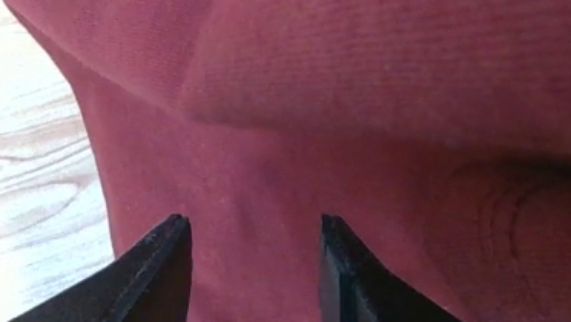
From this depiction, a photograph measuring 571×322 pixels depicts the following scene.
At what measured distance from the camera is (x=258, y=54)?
80 mm

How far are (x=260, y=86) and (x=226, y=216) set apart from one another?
104 millimetres

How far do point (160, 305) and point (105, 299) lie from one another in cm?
1.6

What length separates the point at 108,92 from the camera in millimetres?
207

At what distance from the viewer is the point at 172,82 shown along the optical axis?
0.11 m

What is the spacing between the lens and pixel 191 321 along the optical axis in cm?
18.6

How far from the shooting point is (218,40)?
0.09m

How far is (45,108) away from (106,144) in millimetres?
45

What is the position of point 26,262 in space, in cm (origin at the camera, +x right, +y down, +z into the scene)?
(-9.7, 3.8, 24.6)

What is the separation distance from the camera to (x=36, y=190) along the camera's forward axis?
0.24m

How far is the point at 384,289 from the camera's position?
100 mm

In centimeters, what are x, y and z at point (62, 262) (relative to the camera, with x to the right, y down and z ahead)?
(-8.3, 3.8, 24.6)

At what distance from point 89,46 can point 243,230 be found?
0.07m

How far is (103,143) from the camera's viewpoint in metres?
0.21

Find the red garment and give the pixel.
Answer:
[556,13]
